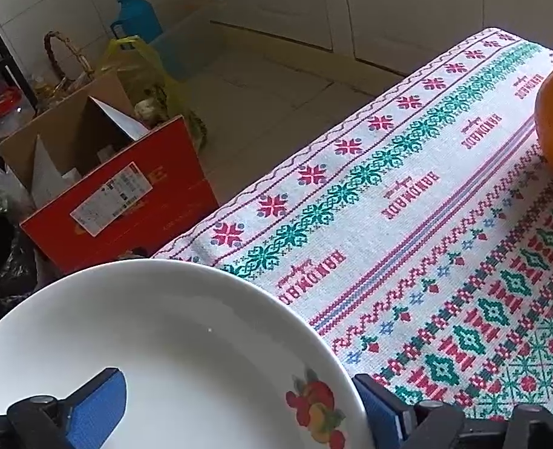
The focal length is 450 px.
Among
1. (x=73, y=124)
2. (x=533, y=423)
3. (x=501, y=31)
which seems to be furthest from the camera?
(x=73, y=124)

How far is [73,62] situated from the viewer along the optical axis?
1274mm

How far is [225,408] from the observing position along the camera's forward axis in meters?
0.141

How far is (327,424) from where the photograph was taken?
4.73 inches

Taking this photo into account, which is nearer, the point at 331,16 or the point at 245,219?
the point at 245,219

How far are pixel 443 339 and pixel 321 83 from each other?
4.071 feet

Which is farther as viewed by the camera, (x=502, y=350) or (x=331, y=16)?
(x=331, y=16)

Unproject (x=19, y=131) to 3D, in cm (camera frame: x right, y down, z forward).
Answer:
(-52.4, -20.6, 81.4)

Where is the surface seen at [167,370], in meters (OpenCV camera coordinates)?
(-0.039, 0.053, 0.154)

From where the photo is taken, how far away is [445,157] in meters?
0.232

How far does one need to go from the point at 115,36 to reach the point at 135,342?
4.874 ft

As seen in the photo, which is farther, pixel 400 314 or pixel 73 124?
pixel 73 124

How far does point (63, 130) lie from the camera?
0.862 m

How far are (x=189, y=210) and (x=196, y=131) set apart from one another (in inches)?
17.52

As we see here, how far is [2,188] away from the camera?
35.33 inches

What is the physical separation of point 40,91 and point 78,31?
485mm

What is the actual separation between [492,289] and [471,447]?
11.0cm

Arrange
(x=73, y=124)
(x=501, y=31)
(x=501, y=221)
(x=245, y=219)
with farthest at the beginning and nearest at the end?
(x=73, y=124)
(x=501, y=31)
(x=245, y=219)
(x=501, y=221)

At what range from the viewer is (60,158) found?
0.888m

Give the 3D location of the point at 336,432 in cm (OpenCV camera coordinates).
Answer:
(1.8, 5.8, 11.7)

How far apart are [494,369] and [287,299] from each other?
0.301 feet

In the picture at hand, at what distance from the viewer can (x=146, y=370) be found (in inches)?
6.14

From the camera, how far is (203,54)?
1507mm
